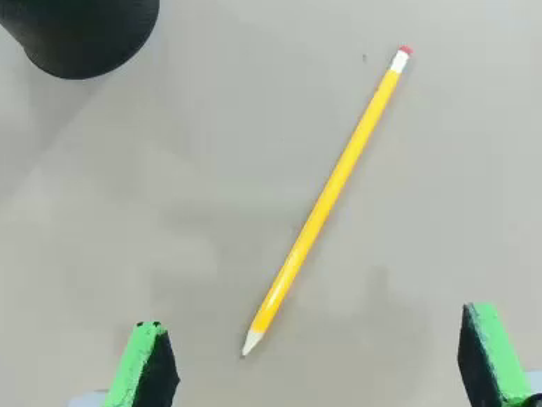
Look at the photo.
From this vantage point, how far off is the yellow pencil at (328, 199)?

approx. 25.1 cm

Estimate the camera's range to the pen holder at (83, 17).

approx. 19.4 cm

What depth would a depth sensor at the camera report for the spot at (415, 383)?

approx. 24.8 cm

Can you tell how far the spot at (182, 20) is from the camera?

approx. 25.7 cm

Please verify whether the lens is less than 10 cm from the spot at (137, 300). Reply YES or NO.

NO

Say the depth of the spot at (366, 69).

approx. 26.2 cm

